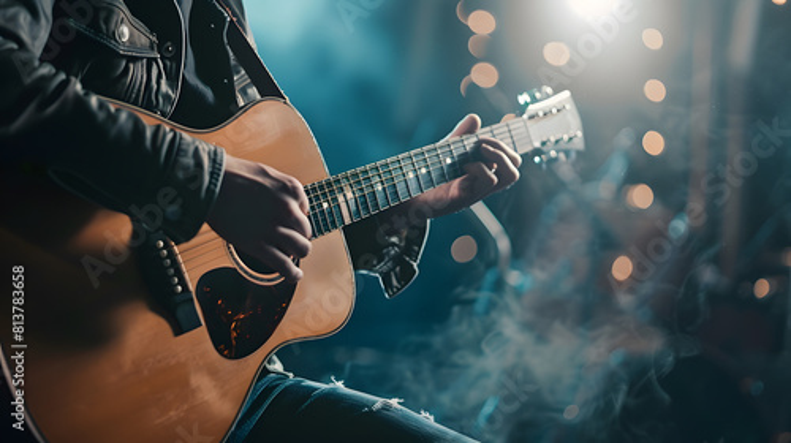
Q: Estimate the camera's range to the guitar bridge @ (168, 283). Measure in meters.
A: 0.807
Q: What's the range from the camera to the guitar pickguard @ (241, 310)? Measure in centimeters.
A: 88.0
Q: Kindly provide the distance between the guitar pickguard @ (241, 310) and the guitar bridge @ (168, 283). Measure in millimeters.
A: 115
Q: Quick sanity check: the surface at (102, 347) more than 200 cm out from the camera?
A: Nope
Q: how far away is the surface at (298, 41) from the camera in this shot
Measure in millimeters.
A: 1180
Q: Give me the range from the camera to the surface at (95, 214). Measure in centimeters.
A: 76.5
